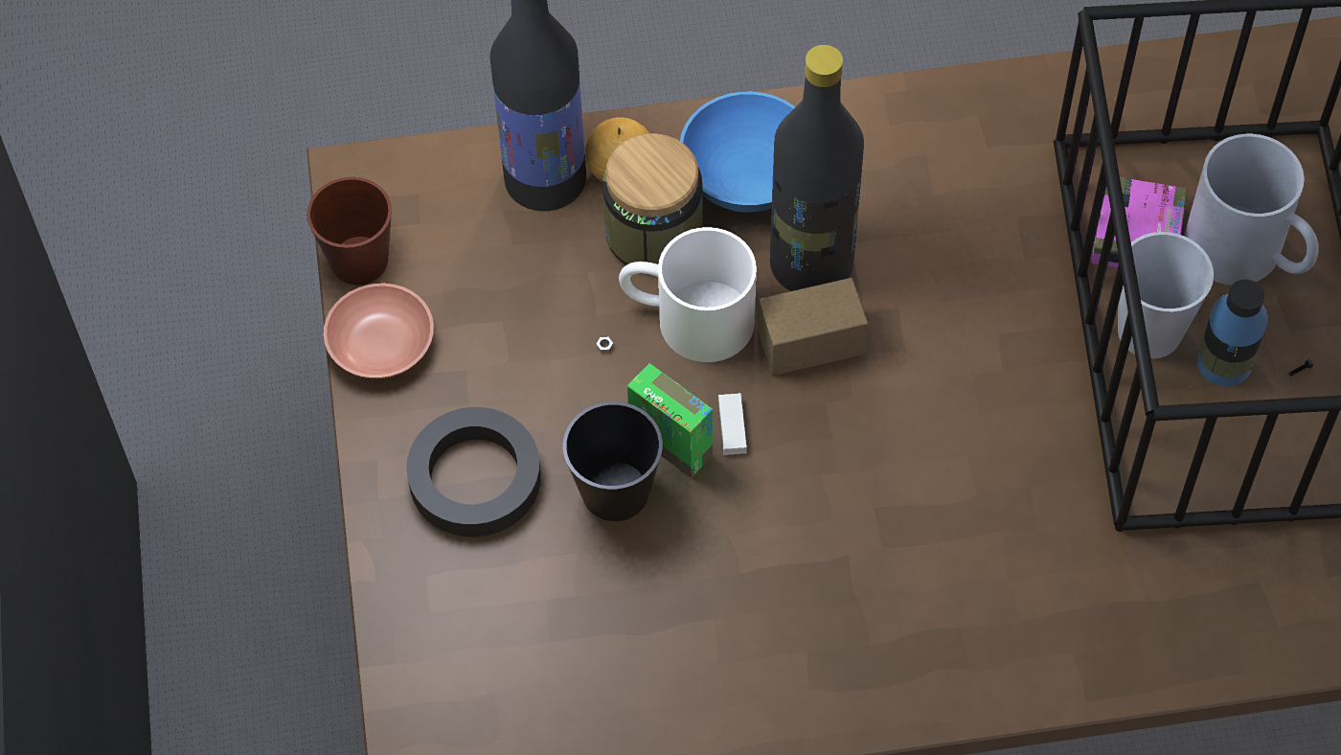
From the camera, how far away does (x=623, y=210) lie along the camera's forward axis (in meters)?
2.357

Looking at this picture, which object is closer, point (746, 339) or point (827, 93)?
point (827, 93)

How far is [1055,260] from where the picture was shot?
95.64 inches

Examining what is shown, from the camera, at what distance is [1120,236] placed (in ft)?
7.216

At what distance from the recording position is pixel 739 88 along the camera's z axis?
3.278 m

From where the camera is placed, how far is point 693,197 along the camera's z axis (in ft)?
7.755

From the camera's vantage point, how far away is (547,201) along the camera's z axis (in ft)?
8.035

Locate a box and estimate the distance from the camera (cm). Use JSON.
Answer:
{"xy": [675, 419], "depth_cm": 225.6}

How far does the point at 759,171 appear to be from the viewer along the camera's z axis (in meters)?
2.477

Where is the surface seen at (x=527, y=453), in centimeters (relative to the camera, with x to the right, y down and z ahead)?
(-12.3, 6.5, 230.9)

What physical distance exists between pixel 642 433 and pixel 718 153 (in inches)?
13.16

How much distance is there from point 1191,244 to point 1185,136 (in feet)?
0.643

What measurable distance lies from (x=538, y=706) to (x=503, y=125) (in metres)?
0.518

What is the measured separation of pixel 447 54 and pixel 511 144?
0.954 meters

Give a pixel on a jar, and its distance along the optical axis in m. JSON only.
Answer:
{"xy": [650, 196], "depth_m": 2.345}

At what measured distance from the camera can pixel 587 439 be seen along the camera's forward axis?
228.7cm

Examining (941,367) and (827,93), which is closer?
(827,93)

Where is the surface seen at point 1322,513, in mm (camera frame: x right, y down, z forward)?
(553, 115, 2284)

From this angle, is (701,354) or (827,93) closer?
(827,93)
